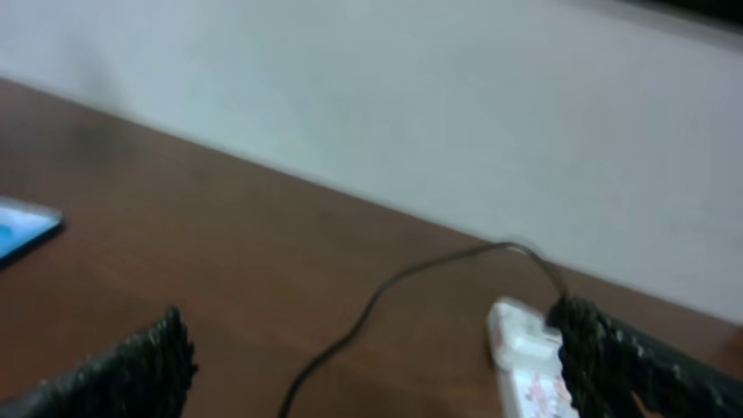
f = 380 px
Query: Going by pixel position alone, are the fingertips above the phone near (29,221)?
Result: No.
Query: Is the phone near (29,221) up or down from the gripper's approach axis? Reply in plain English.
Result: For pointing at the phone near (29,221), the required vertical shift in the gripper's own frame is down.
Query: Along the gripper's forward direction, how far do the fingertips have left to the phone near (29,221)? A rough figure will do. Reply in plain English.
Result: Projected onto the approach axis, the distance from the fingertips to the phone near (29,221) comes to 0.25 m.
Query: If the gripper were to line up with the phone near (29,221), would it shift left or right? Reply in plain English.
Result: From the hand's current position, the phone near (29,221) is to the left.
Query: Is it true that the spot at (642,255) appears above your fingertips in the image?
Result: Yes.
